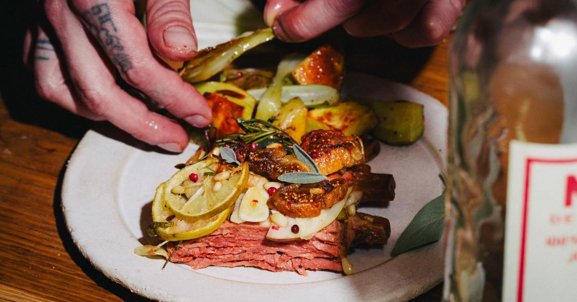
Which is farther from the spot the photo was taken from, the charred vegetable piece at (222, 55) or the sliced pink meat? charred vegetable piece
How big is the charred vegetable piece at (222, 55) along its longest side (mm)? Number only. 74
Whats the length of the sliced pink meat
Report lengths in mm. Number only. 99
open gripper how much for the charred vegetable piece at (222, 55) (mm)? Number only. 15
